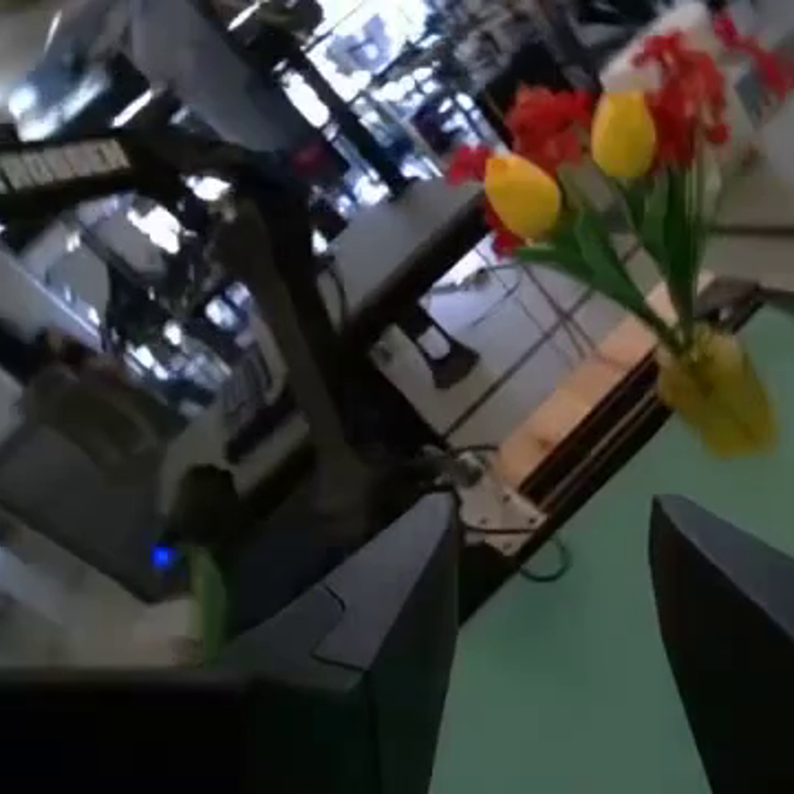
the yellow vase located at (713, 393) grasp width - 61mm
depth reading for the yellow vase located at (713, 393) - 533mm
